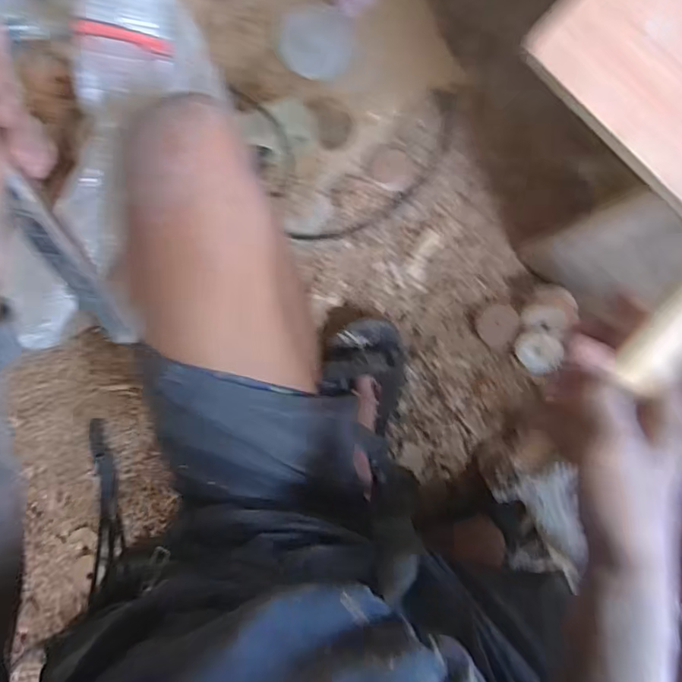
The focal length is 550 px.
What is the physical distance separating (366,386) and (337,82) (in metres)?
0.39

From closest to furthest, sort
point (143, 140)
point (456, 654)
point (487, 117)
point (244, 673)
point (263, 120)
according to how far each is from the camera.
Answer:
point (244, 673)
point (456, 654)
point (143, 140)
point (263, 120)
point (487, 117)

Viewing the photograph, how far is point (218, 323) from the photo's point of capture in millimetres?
421

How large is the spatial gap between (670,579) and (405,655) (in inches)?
6.07

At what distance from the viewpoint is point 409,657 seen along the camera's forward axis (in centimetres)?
29.5

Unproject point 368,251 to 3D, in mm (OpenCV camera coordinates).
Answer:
(35, -113, 695)

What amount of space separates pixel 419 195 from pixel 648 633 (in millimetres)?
530

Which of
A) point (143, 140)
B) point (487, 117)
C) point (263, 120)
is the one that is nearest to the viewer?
point (143, 140)

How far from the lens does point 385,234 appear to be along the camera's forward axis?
69.4 cm

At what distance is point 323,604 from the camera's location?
0.983 feet

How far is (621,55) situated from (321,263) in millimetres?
407

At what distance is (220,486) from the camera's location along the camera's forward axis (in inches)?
17.38

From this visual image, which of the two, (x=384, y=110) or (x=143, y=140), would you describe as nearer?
(x=143, y=140)

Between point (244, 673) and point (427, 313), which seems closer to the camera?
point (244, 673)

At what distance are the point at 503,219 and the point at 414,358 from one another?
8.37 inches

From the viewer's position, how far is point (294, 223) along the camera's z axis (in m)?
0.70

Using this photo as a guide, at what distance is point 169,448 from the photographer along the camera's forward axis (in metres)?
0.45

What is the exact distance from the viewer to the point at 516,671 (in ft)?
1.40

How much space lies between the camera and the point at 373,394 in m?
0.67

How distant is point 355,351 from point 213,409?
274mm

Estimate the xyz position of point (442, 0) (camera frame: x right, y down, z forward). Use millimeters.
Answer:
(140, -469, 754)

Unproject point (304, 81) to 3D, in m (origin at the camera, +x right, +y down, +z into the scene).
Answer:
(-0.046, -0.331, 0.698)

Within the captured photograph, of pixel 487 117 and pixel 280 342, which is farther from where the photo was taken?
pixel 487 117
